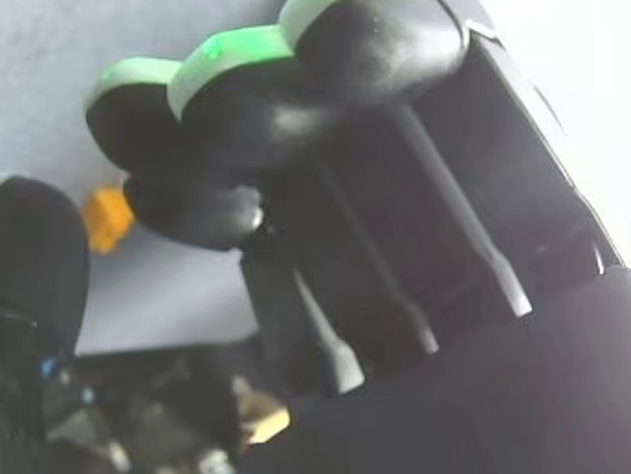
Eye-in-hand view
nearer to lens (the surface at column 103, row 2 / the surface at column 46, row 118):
The surface at column 103, row 2.
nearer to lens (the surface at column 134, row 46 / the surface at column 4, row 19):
The surface at column 4, row 19.
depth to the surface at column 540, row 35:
23.4 cm.
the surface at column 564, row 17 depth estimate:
23.2 cm.
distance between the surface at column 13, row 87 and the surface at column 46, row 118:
2.6 cm.
